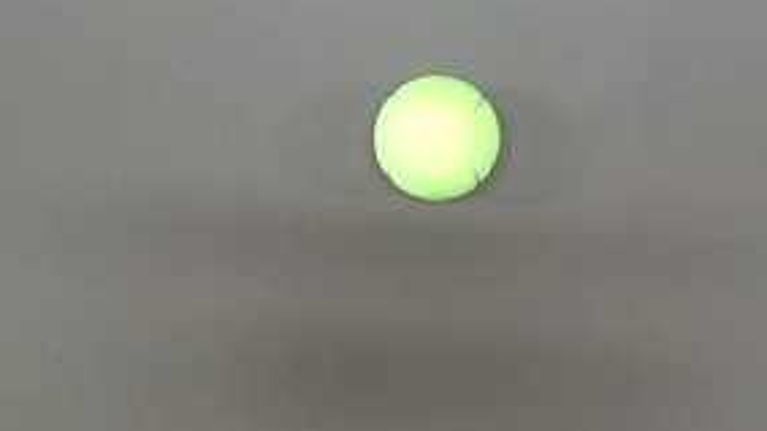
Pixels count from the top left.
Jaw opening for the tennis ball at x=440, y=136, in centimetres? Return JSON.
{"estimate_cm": 6.5}
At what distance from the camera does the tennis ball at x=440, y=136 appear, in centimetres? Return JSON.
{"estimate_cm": 53.7}
